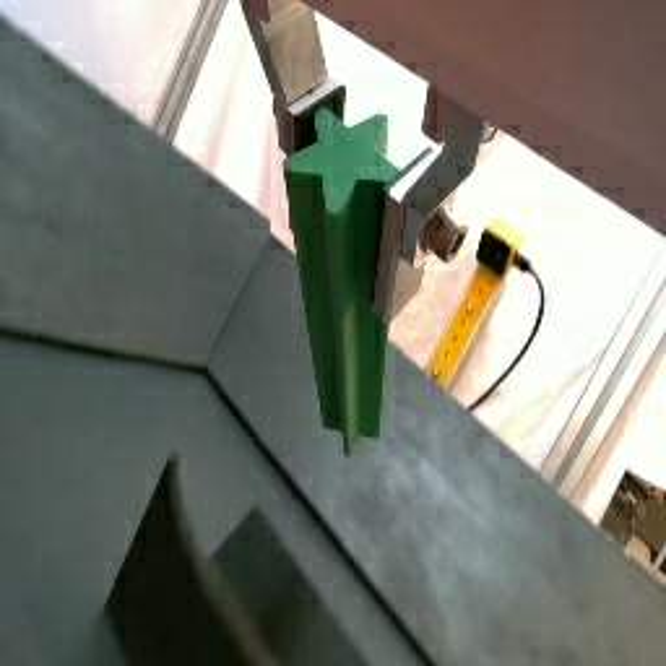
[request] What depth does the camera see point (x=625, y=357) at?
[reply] 47.9 centimeters.
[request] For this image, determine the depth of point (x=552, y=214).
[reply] 56.2 centimeters.
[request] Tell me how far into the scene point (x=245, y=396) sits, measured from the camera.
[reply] 48.6 centimeters.
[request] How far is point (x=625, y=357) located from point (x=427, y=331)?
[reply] 24.8 centimeters.
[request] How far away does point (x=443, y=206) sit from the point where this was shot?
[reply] 10.5 centimeters.
